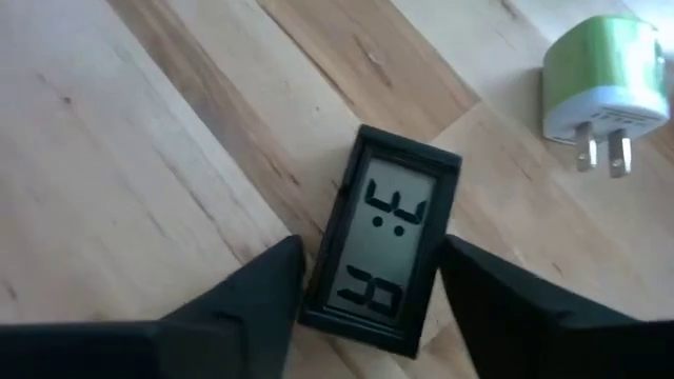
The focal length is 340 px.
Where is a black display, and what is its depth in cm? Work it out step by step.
Position in the image: (384, 247)
Edges: (356, 339), (417, 142)
Span in the image = sqrt((417 - 356)^2 + (339 - 142)^2) = 206 px
True span ≈ 5.5 cm
Depth = focal length * true span / span in the image = 340 * 5.5 / 206 = 9.1 cm
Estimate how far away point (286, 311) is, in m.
0.087
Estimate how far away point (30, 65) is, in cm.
10.1
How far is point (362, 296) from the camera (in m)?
0.089
